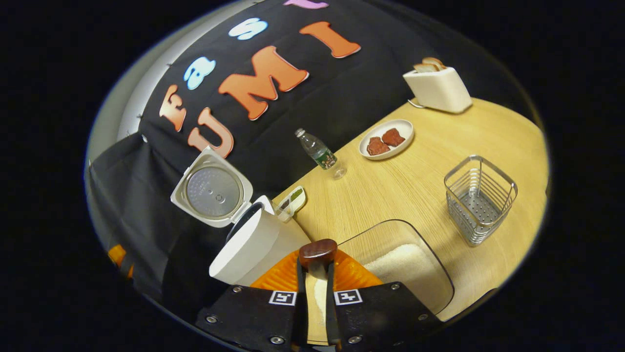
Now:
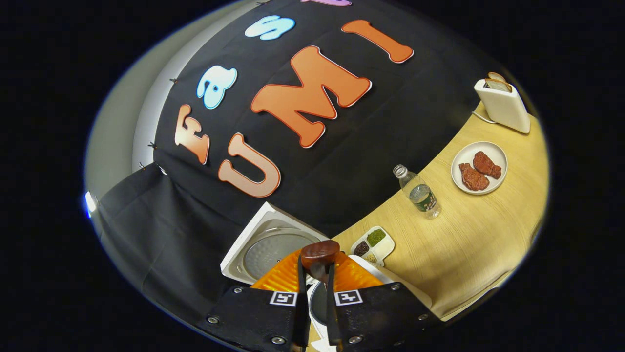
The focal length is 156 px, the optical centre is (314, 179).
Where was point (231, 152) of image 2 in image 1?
[200, 122]
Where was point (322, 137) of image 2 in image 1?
[264, 112]
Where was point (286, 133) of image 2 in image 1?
[240, 109]
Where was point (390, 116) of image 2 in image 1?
[322, 99]
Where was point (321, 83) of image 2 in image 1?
[269, 74]
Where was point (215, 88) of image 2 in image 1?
[197, 74]
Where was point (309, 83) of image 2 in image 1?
[261, 74]
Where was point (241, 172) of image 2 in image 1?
[205, 138]
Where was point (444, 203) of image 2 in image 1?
[349, 168]
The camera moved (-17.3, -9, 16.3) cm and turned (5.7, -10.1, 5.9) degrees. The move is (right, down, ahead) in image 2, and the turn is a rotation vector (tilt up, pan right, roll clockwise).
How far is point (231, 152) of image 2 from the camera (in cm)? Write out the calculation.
Same point in image 1: (200, 122)
Lens distortion: too large to triangulate
Depth ≈ 61.4 cm
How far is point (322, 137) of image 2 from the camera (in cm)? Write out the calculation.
Same point in image 1: (264, 112)
Lens distortion: too large to triangulate
Depth ≈ 55.3 cm
